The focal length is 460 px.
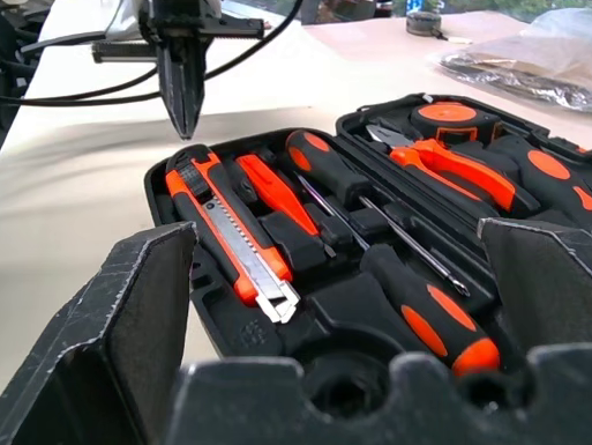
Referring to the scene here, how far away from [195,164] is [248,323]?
5.02 inches

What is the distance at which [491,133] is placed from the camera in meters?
0.35

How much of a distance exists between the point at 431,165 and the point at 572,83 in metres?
0.23

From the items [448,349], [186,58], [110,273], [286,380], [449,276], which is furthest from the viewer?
[186,58]

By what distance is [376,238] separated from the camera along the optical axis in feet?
0.84

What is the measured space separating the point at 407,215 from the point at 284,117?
0.718ft

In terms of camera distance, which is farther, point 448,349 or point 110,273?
point 448,349

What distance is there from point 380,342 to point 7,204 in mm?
282

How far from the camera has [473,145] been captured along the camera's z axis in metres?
0.33

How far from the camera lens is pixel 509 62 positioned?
0.48 m

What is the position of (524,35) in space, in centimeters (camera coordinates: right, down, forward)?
(29.8, -24.4, 58.0)

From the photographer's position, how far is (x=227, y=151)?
0.33 m

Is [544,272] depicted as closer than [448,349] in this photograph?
Yes

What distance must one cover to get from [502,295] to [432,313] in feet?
0.36

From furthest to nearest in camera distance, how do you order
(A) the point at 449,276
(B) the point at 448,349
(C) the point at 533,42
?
(C) the point at 533,42
(A) the point at 449,276
(B) the point at 448,349

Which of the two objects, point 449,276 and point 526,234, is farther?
point 449,276

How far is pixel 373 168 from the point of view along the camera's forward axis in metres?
0.30

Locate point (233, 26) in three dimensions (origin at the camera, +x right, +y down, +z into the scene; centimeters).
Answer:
(-4.4, -13.9, 32.2)

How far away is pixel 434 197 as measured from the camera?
0.894 feet

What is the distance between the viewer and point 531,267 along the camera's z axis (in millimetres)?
80

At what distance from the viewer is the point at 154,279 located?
0.07 meters

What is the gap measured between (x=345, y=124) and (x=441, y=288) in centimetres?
18.0

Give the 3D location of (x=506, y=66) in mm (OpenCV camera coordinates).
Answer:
(228, -169, 485)
